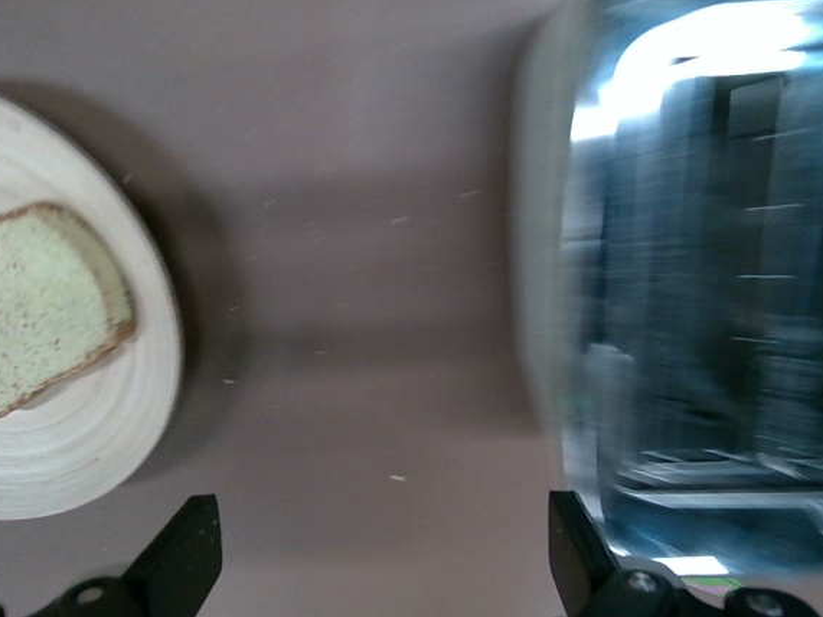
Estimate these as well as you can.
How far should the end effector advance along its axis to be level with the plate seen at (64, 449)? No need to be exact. 23cm.
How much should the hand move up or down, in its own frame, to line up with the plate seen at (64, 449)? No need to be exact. Down: 8cm.
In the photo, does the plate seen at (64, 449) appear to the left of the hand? Yes.
